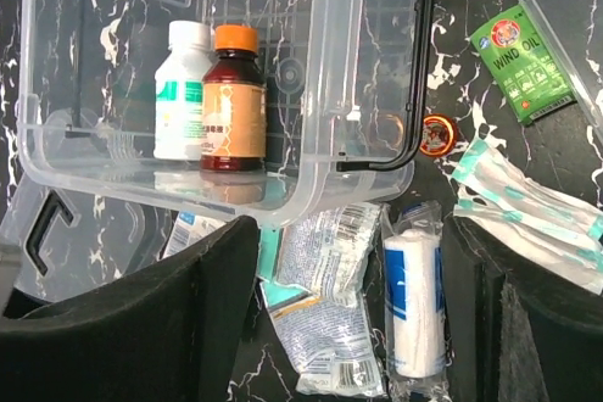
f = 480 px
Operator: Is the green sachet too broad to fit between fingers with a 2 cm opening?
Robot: Yes
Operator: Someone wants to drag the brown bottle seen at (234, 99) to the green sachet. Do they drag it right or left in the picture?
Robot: Right
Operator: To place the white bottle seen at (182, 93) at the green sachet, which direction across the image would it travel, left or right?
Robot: Right
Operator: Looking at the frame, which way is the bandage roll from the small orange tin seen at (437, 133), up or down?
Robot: Down
